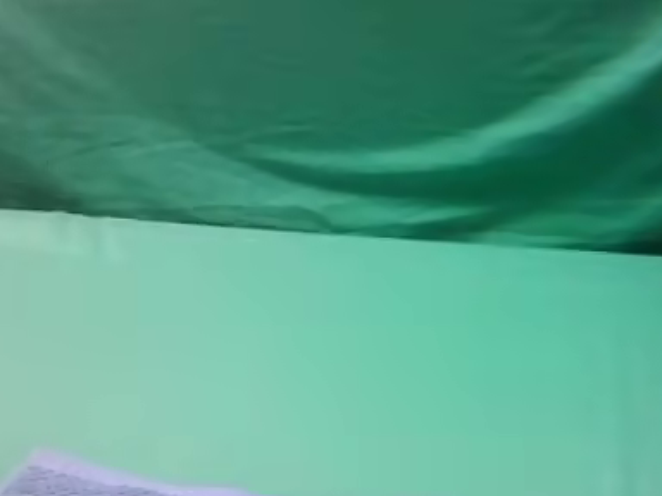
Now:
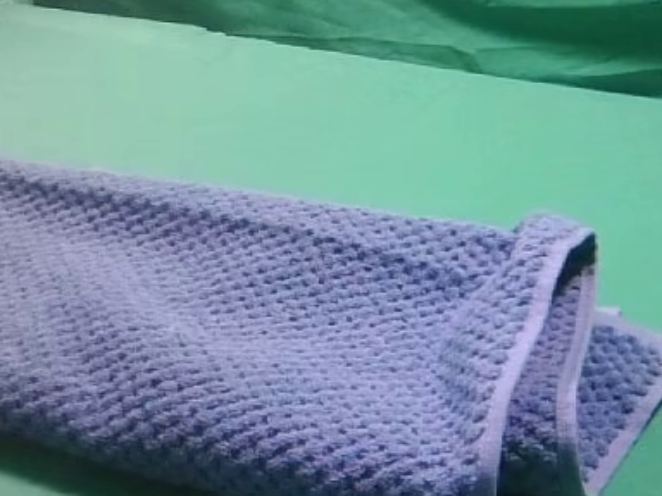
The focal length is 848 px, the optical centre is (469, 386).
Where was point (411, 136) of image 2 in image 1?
[290, 342]
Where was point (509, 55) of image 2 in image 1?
[352, 207]
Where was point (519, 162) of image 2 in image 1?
[385, 361]
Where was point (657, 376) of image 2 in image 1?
out of view
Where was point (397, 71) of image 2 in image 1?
[258, 244]
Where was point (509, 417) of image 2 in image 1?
out of view
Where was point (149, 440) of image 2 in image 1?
out of view
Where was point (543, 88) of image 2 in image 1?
[389, 247]
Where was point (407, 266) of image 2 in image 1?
out of view
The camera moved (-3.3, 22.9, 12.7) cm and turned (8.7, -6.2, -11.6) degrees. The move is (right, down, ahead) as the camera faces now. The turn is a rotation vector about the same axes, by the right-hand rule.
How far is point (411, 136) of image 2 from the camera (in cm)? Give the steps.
Match in image 1: (290, 342)
Lens distortion: small
Without the rotation = (290, 342) rotated by (-8.7, 6.2, 11.6) degrees = (383, 445)
Parallax in y = 445 - 136 = 309 px
Pixels from centre = 445 - 386 = 59 px
Depth = (focal length * move down - pixels from centre * move ahead) / parallax = (848 * 22.9 - 59 * 12.7) / 309 = (19419.2 - 749.3) / 309 = 18669.9 / 309 = 60.4 cm
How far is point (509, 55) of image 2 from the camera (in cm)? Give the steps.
Match in image 1: (352, 207)
Lens distortion: small
Without the rotation = (352, 207) rotated by (-8.7, 6.2, 11.6) degrees = (470, 328)
Parallax in y = 328 - 55 = 273 px
Pixels from centre = 328 - 386 = -58 px
Depth = (focal length * move down - pixels from centre * move ahead) / parallax = (848 * 22.9 - (-58) * 12.7) / 273 = (19419.2 - (-736.6)) / 273 = 20155.8 / 273 = 73.8 cm
